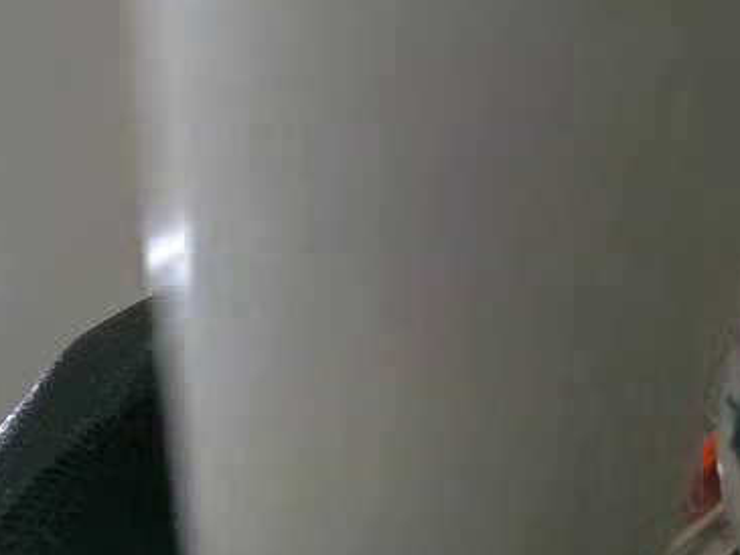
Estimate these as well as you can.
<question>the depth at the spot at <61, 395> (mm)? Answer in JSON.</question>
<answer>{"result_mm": 69}</answer>
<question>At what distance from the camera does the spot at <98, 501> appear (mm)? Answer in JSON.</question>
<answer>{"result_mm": 67}</answer>
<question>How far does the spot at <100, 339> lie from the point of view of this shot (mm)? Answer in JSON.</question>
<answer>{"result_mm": 74}</answer>
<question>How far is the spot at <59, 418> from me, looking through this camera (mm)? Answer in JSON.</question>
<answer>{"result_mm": 67}</answer>
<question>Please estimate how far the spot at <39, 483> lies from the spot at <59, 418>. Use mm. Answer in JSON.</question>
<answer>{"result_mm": 5}</answer>
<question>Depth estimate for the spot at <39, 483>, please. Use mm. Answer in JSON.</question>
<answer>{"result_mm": 63}</answer>
